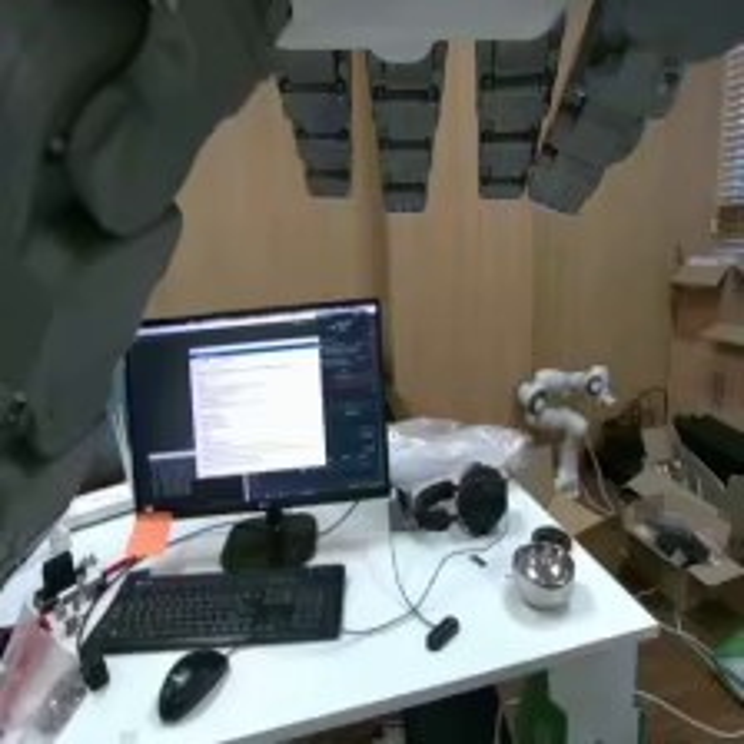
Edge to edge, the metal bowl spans 101 millimeters.
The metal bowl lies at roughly 818 millimeters from the camera.
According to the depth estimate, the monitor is 985 millimeters from the camera.
